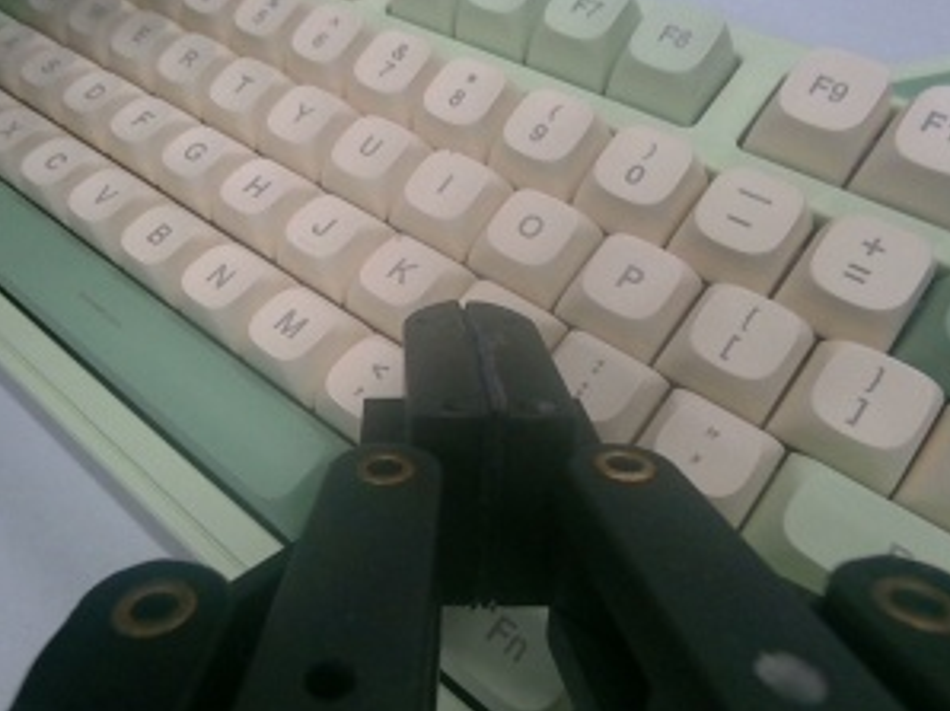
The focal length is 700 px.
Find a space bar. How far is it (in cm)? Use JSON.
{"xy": [256, 441], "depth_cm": 11.3}
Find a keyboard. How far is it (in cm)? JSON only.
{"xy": [176, 176], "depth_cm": 14.3}
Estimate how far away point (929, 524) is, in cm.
8.9
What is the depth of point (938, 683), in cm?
4.9
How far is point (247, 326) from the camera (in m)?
0.12
